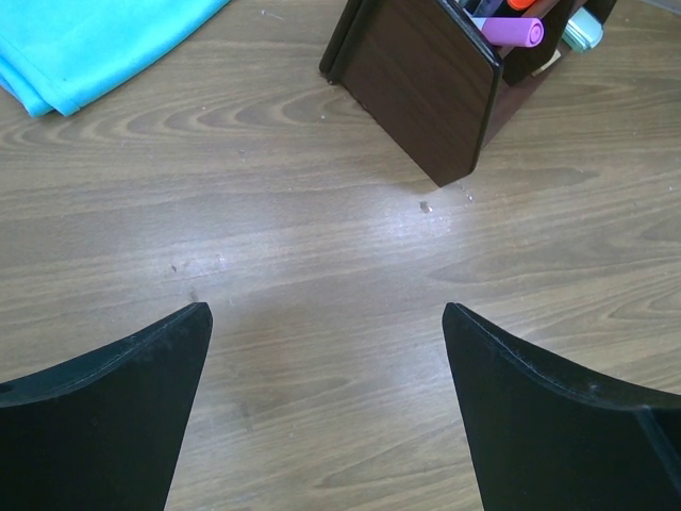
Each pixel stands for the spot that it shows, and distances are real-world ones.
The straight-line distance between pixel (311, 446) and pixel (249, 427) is 0.048m.
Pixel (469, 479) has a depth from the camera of 0.335m.
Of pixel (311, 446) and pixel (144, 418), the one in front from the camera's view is pixel (144, 418).
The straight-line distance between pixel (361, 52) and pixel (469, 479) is 0.335m.
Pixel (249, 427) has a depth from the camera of 0.302m.
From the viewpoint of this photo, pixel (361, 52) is 0.282m away.
